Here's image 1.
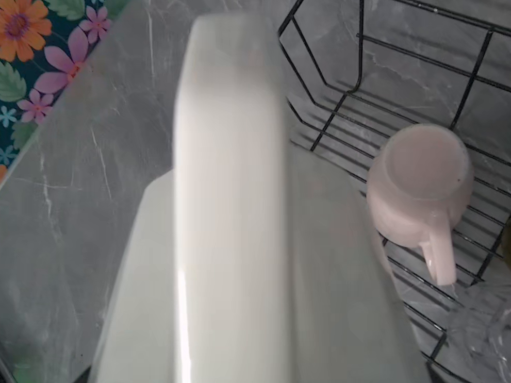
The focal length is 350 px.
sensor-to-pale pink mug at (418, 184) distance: 236 mm.
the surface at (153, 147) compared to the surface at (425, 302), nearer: The surface at (425, 302).
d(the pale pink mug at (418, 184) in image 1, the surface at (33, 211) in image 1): 522 mm.
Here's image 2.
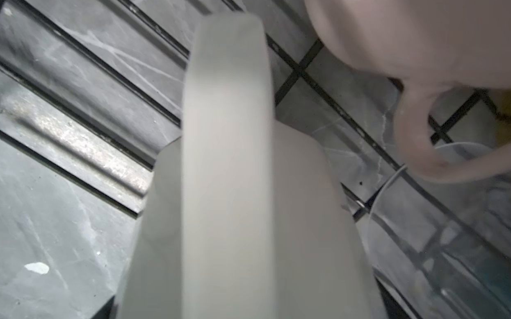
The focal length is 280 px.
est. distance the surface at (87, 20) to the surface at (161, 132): 59 mm.
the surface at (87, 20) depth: 123 mm.
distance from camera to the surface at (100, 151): 147 mm.
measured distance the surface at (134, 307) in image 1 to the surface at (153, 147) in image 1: 430 mm.
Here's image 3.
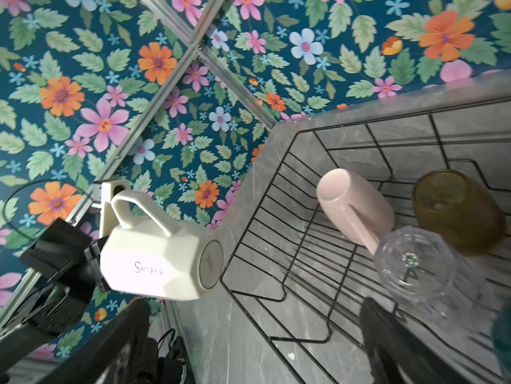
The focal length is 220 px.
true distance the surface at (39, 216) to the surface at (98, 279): 511 mm.
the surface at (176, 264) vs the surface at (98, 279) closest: The surface at (176, 264).
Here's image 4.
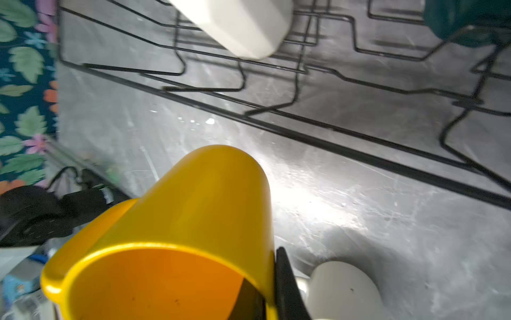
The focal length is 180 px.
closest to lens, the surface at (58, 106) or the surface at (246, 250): The surface at (246, 250).
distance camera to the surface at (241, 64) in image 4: 240 mm.
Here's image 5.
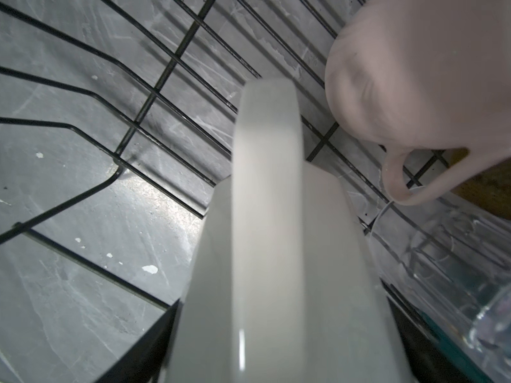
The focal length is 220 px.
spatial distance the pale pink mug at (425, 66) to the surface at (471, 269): 99 mm.
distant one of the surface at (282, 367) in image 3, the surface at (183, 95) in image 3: The surface at (183, 95) in image 3.
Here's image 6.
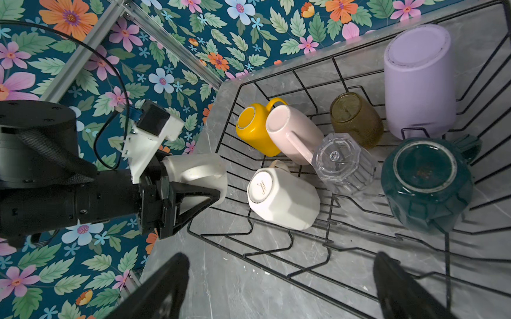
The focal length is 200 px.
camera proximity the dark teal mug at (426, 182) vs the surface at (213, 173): The dark teal mug at (426, 182).
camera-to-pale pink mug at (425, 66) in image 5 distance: 63 mm.
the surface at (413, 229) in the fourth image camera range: 188 mm.
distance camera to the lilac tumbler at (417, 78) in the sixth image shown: 187 mm.
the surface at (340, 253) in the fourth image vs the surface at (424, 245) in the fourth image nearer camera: The surface at (424, 245) in the fourth image.
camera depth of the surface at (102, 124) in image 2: 142 mm.
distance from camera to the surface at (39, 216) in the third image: 599 mm.
